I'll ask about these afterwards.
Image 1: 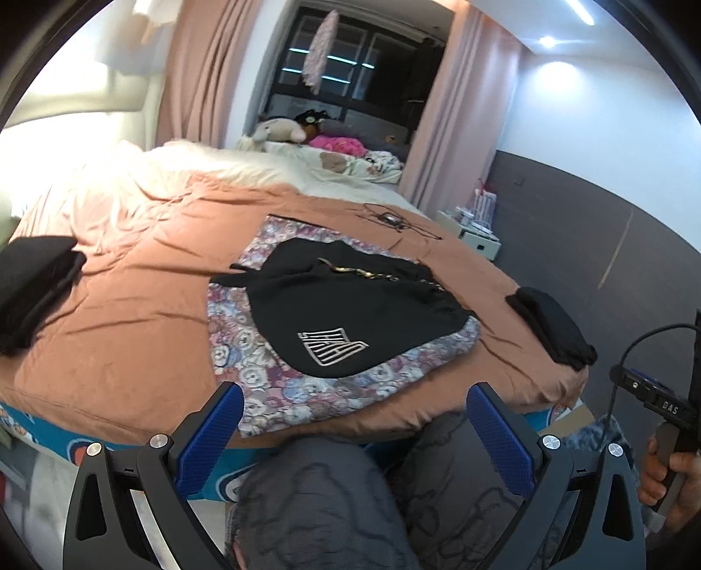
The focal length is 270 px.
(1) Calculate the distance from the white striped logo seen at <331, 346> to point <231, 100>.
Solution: Around 180.2 cm.
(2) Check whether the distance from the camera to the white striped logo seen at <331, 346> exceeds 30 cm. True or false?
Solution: True.
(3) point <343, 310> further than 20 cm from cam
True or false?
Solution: True.
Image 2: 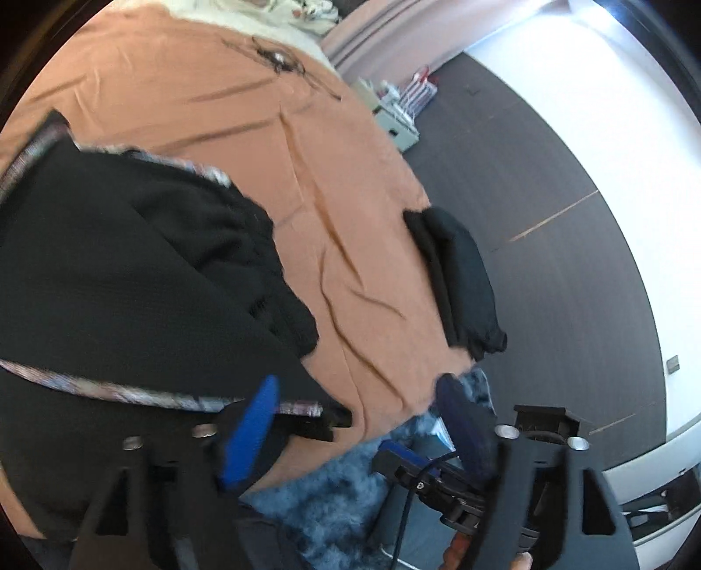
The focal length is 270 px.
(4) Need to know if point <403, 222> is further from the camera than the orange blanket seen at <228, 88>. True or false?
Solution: True.
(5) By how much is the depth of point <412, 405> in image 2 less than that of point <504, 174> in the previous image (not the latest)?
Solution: 144.0 cm.
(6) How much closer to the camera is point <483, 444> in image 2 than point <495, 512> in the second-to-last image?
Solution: 13.4 cm.
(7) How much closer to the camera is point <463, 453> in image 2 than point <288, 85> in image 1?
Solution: 180.0 cm.
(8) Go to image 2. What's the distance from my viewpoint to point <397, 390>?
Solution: Around 29.2 cm.
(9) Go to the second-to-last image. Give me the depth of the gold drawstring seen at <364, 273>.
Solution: Around 60.4 cm.
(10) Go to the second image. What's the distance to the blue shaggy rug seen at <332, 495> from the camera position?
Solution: Around 48.7 cm.
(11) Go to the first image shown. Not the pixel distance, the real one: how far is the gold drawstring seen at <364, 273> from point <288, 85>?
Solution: Around 242.7 cm.
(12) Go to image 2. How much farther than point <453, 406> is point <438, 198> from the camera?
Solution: Around 130.5 cm.
